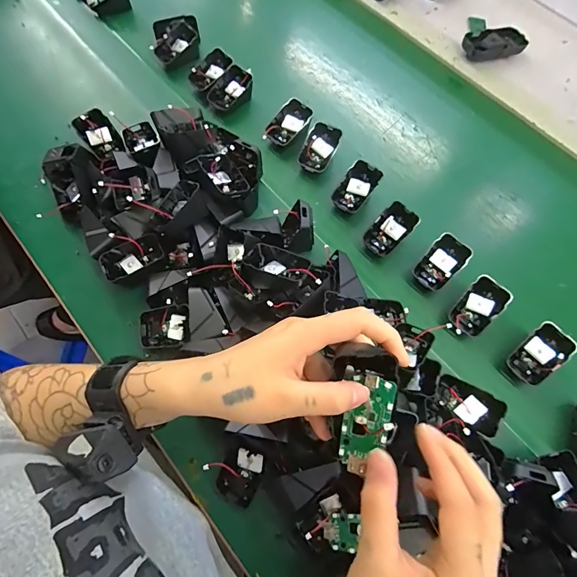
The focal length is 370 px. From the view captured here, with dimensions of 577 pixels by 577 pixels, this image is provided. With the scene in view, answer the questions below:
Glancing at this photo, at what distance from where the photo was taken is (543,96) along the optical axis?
0.626 m

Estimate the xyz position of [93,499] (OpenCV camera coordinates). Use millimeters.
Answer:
(-126, 137, 241)

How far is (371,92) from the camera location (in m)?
0.607

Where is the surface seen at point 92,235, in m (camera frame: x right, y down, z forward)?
(-0.234, -0.063, 0.444)

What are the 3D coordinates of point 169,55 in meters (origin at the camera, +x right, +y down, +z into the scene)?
(-0.192, -0.377, 0.601)

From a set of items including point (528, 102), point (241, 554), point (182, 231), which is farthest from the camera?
point (528, 102)

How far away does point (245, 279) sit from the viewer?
42.4 centimetres

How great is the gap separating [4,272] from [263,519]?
0.521 metres

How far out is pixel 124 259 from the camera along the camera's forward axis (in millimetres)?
444

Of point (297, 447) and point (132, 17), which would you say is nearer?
point (297, 447)

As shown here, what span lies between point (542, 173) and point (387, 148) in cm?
26.0

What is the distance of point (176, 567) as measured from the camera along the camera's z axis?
305mm

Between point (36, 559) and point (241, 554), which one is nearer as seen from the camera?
point (36, 559)

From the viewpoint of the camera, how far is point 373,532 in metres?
0.205

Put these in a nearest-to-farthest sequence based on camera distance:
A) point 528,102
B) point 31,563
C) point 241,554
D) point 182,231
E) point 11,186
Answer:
1. point 31,563
2. point 241,554
3. point 182,231
4. point 11,186
5. point 528,102

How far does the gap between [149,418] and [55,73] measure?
23.52 inches

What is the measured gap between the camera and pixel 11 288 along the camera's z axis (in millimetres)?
593

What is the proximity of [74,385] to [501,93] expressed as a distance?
743mm

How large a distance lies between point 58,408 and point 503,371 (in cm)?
46.7

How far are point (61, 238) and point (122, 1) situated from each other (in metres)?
0.458

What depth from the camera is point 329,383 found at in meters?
0.240

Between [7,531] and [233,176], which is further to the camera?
[233,176]

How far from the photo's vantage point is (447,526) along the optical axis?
0.199 m
